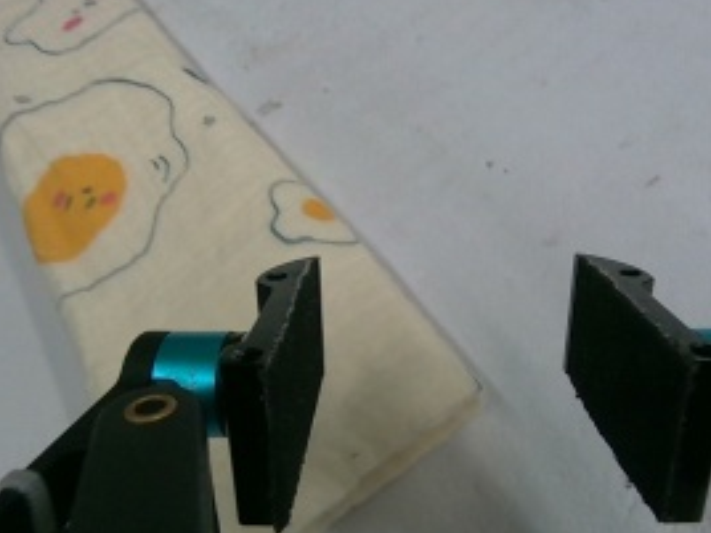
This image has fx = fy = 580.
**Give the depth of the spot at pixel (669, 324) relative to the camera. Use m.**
0.072

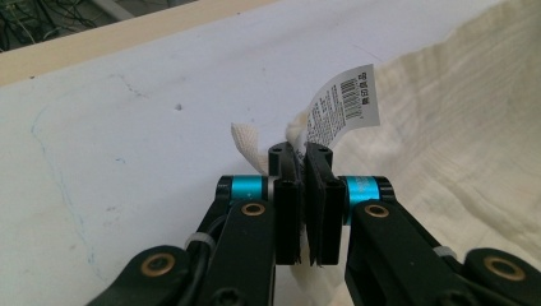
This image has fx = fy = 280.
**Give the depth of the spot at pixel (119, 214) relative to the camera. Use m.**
0.164

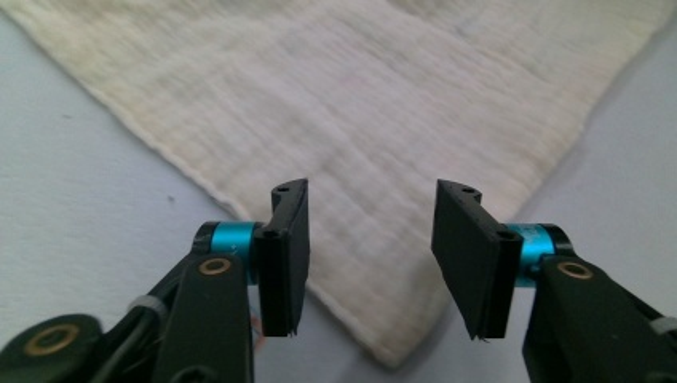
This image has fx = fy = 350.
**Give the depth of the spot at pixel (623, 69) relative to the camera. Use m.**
0.177

